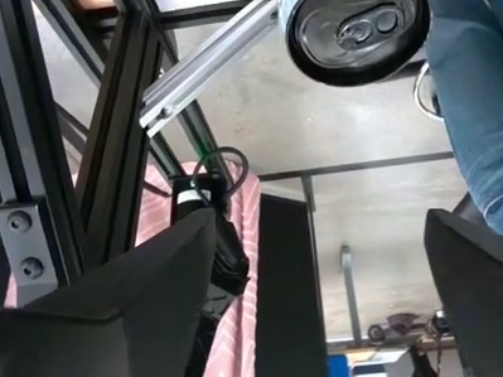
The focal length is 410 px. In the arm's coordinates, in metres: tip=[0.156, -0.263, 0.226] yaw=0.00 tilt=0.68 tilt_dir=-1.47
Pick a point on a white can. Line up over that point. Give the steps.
White can: at (358, 1)
Going straight down, the gripper lands at: (288, 18)
Error right in the image ≈ 0.026 m
Error up in the image ≈ 0.006 m
Image right, in the arm's axes = (cos(yaw), sin(yaw)) = (cos(0.00), sin(0.00)) = (1.000, 0.000)
Image up, in the arm's axes = (-sin(yaw), cos(yaw)) = (0.000, 1.000)
Move = error right · image right + error up · image up = 0.026 · (1.000, 0.000) + 0.006 · (0.000, 1.000) = (0.026, 0.006) m
Goal = tip + move = (0.156, -0.263) + (0.026, 0.006) = (0.182, -0.257) m
Length of the move = √(0.026² + 0.006²) = 0.027 m
Lined up already (within 0.02 m)? 0.027 ≥ 0.02, so no
